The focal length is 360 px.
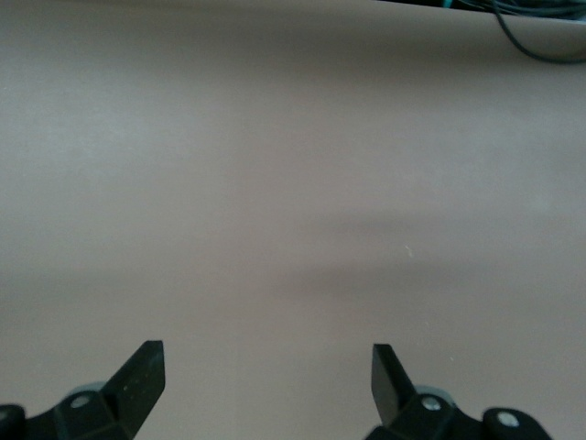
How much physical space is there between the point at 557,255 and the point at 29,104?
0.814 meters

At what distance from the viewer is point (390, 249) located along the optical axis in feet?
1.779

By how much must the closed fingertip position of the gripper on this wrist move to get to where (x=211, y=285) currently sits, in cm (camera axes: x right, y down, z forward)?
(-11.2, 3.4, 35.3)

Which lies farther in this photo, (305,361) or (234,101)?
(305,361)

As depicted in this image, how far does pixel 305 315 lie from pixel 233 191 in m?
0.216

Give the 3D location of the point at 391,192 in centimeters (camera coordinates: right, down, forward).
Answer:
(14.4, -4.4, 53.0)

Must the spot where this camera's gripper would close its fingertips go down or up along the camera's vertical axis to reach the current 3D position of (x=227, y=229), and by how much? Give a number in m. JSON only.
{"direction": "up", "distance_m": 0.048}

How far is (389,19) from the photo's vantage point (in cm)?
49.7

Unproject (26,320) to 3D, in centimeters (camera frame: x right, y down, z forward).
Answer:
(-37.8, 13.9, 49.3)

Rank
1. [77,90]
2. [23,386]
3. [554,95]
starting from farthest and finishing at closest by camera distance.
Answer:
[554,95]
[23,386]
[77,90]

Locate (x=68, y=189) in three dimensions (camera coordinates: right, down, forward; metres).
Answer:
(-0.308, -0.044, 0.476)

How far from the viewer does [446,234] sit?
550 millimetres

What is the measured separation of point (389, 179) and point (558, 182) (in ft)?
0.925

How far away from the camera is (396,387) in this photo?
114 mm

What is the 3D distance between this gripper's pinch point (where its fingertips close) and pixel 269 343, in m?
0.398

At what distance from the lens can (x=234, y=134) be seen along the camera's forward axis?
0.493m

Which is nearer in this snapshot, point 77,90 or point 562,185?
point 77,90

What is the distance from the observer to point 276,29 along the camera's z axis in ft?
1.576

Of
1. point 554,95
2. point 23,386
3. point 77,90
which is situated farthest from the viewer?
point 554,95

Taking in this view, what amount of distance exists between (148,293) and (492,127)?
1.864ft

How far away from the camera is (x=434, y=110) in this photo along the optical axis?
0.522 metres

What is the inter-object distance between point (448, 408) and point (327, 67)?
47.7 cm

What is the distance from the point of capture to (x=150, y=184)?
488mm

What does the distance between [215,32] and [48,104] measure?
0.782 ft

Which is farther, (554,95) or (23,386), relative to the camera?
(554,95)

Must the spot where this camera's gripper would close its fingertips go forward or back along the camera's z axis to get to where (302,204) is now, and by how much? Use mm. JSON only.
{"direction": "forward", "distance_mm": 353}

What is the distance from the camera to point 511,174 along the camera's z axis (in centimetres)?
55.0
